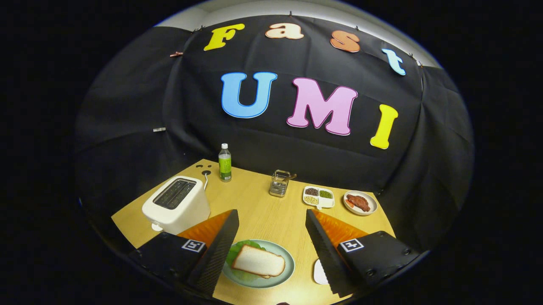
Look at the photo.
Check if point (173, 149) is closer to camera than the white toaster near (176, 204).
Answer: no
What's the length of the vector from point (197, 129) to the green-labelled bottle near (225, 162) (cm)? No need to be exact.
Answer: 42 cm
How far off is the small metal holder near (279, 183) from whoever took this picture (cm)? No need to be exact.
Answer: Depth: 60 cm.
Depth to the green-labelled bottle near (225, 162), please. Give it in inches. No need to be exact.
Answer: 25 in, roughly.
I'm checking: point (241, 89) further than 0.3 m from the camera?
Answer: yes
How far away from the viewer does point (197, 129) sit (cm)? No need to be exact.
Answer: The camera is 81 cm from point (197, 129).
